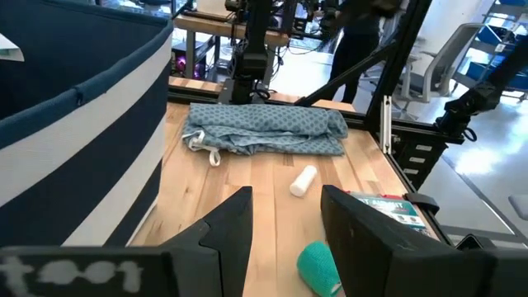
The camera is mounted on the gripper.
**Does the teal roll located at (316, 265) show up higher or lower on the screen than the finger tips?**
Lower.

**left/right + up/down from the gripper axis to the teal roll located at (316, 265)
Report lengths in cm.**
5.0 cm to the right, 18.1 cm down.

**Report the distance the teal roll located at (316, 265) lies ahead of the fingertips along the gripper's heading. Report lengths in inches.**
6.2 in.

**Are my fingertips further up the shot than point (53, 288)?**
Yes.

